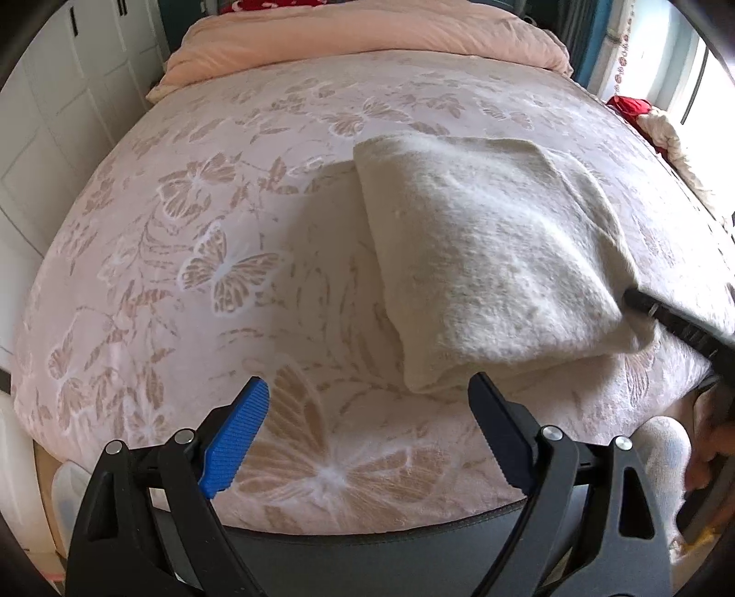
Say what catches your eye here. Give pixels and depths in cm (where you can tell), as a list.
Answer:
- peach duvet (367,32)
- pink butterfly-patterned bed cover (193,239): 26.1 cm
- fluffy cream-white garment (496,256): 18.1 cm

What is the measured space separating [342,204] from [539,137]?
0.444 metres

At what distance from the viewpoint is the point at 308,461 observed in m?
0.170

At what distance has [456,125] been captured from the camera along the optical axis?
39.2 cm

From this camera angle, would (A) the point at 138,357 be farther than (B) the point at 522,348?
Yes

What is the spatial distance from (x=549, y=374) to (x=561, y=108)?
0.830m

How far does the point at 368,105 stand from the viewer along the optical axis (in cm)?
41.0

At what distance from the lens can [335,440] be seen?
176mm

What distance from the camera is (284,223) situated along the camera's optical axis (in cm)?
26.9

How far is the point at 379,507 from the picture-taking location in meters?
0.156

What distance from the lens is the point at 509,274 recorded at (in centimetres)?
17.6

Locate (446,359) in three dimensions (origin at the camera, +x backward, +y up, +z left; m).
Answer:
(-0.161, -0.034, -0.047)

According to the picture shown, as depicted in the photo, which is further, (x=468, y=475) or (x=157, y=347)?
(x=157, y=347)

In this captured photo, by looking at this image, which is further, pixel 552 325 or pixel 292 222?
pixel 292 222

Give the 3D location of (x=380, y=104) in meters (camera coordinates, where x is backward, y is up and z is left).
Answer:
(-0.415, 0.356, -0.022)

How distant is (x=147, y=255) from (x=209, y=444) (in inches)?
11.56

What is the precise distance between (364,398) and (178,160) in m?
0.458

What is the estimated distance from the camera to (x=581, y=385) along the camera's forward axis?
0.195m
